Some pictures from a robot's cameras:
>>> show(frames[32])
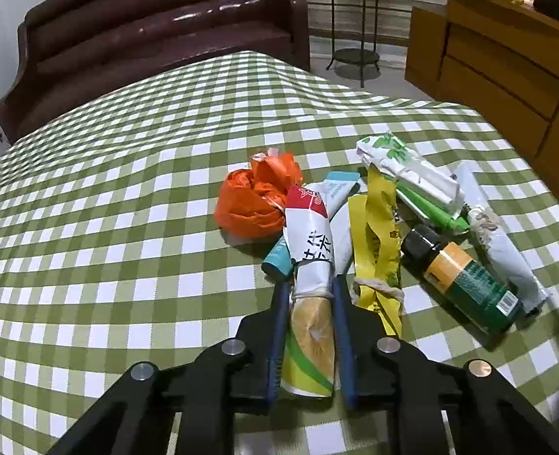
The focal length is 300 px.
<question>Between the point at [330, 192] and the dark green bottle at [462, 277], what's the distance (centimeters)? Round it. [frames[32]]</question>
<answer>9</answer>
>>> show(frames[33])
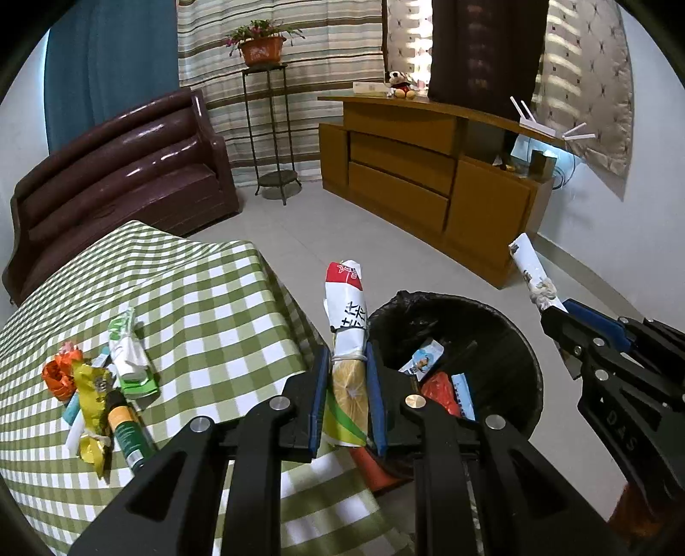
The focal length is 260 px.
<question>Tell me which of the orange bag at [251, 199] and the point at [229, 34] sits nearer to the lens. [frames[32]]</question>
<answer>orange bag at [251, 199]</answer>
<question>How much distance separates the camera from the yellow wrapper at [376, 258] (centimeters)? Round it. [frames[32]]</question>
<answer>14</answer>
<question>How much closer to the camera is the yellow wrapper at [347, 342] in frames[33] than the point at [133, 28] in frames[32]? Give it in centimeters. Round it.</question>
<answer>127</answer>
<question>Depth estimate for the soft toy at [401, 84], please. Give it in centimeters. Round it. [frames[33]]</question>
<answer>112</answer>
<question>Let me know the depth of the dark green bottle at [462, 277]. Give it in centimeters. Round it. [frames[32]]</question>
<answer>12</answer>
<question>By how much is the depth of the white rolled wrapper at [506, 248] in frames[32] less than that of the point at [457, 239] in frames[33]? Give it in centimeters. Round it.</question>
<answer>95</answer>
